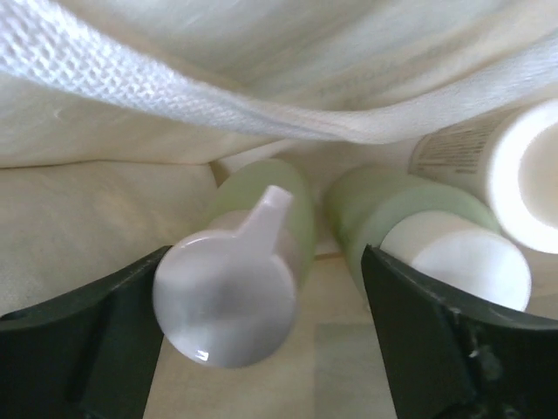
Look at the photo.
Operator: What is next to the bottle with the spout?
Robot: Another pale green bottle with a plain white cap is to its right.
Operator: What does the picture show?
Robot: Two black gripper fingers reach toward pale green bottles with white tops and another white-topped container, all inside something lined with cream fabric.
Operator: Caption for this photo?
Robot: Bottles in a fabric-lined container
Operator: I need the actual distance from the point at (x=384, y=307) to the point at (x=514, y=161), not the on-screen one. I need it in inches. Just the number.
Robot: 3.0
